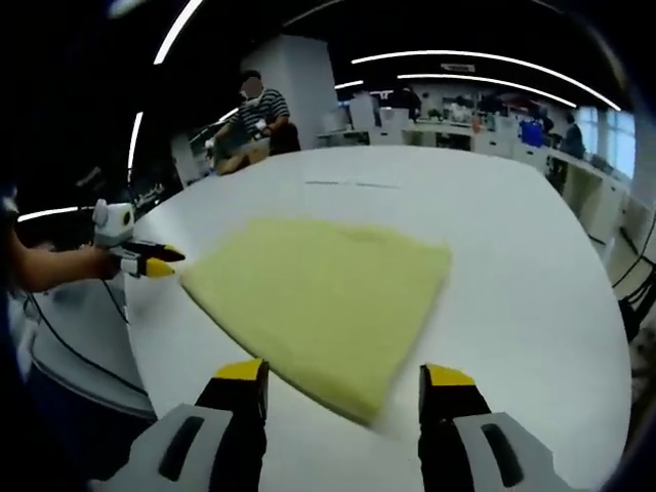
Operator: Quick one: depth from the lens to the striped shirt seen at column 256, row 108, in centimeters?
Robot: 131.1 centimeters.
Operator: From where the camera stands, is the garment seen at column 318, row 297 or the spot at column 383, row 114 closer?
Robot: The garment seen at column 318, row 297.
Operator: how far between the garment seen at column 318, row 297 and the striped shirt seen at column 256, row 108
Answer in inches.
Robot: 70.2 inches.
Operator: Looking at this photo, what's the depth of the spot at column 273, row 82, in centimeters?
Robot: 214.8 centimeters.
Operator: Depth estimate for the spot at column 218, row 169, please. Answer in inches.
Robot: 50.4 inches.
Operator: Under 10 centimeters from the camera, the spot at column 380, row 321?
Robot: No.
